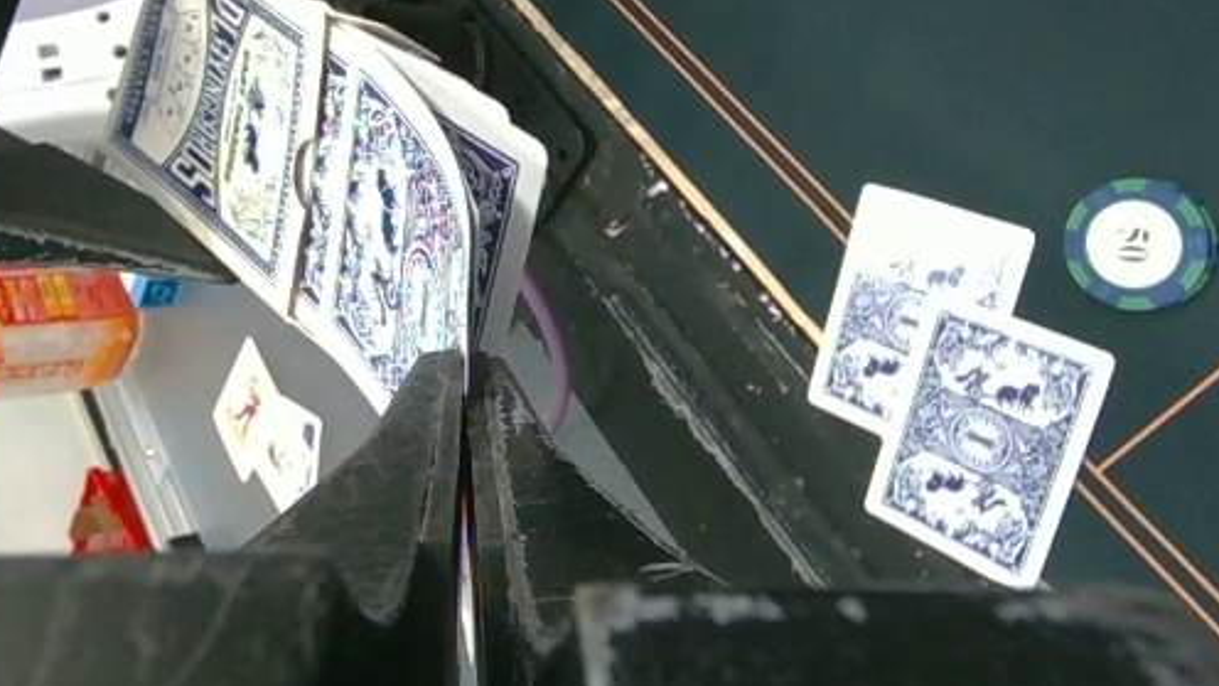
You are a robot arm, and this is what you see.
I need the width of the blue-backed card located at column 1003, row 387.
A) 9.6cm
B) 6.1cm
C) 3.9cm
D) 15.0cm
B
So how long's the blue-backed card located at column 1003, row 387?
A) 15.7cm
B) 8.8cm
B
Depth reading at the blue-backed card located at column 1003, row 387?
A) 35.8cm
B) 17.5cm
A
